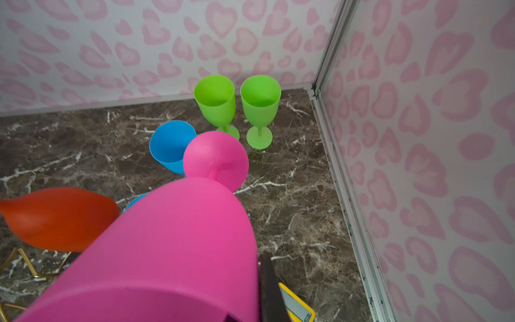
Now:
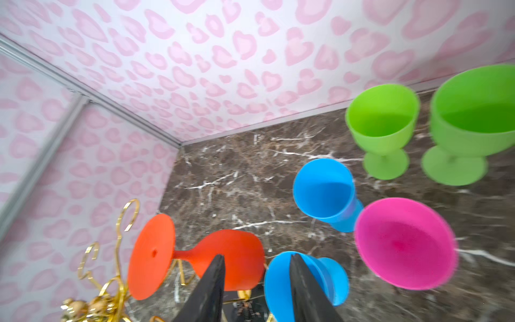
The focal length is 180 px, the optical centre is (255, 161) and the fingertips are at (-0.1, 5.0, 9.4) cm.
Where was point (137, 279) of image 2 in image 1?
out of view
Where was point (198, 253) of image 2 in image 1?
[19, 204]
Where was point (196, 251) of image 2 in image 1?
[16, 202]
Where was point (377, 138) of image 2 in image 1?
[211, 107]
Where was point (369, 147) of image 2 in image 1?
[209, 116]
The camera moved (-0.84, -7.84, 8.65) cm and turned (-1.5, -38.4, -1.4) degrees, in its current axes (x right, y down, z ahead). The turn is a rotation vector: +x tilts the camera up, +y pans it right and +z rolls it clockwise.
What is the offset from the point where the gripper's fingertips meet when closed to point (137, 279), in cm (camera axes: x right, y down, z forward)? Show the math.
Match in image 1: out of view, so can't triangulate
Depth by eye: about 18.4 cm
Right of the camera: about -12.2 cm
Down from the camera: about 11.2 cm
Offset = (right, down, depth) - fingertips = (-12.2, 11.2, 18.4) - (-0.1, 5.0, 9.4) = (-12.1, 6.2, 9.0) cm
If I closed now, would that point be between the fingertips? no
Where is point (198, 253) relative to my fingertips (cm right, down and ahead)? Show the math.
Match in image 1: (19, 204)
Lens distortion: small
Corrected for the turn = (19, 204) rotated by (1.5, 38.4, 1.4) degrees = (209, 181)
Parallax in y = 181 - 253 = -72 px
Pixels from centre = 181 - 161 = 20 px
Depth = (focal length * move down - pixels from centre * move ahead) / parallax = (180 * (-7.84) - 20 * 8.65) / (-72) = (-1411.2 - 173) / (-72) = -1584.2 / (-72) = 22.0 cm
Right of the camera: about -7.0 cm
Down from the camera: about 10.5 cm
Offset = (right, down, depth) - fingertips = (-7.0, 10.5, 22.0) - (-0.1, 5.0, 9.4) = (-6.9, 5.5, 12.6) cm
If I closed now, would that point be between the fingertips? no
